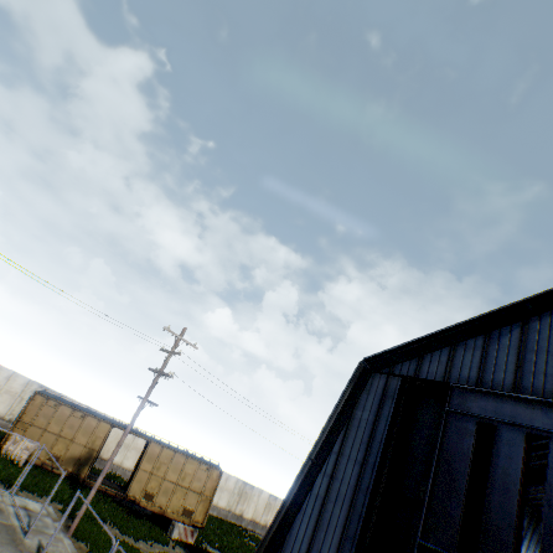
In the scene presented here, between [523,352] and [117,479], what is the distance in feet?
96.3

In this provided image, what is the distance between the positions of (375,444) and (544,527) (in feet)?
20.2

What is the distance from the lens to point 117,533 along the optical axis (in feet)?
67.4

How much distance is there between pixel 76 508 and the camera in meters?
20.3

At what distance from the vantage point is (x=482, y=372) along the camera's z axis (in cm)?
1586

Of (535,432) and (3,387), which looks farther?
(3,387)

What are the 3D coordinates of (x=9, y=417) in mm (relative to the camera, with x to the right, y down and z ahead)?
(-18794, 9738, 28356)

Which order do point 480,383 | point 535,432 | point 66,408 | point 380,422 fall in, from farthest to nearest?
point 66,408 > point 380,422 > point 480,383 > point 535,432

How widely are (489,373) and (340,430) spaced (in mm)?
6765

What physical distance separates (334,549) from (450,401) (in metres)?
7.15

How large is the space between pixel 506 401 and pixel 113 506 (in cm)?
2170

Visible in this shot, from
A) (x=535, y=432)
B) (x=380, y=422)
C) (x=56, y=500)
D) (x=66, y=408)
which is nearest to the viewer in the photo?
(x=535, y=432)

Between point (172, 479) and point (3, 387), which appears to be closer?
point (172, 479)

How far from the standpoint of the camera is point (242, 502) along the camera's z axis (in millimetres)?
41141

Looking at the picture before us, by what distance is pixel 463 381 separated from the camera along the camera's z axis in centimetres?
1618

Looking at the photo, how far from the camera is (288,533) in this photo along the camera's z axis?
17.5 meters

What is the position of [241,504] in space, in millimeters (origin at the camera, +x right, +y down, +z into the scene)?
(-3547, 22225, 41017)

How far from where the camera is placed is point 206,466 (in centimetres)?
2667

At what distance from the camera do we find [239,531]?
3774 cm

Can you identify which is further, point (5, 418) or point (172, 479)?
point (5, 418)

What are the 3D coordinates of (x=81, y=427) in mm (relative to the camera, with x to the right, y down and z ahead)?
(-12043, 9136, 24977)

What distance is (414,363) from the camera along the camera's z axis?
17994 millimetres

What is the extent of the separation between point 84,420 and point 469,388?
21982mm
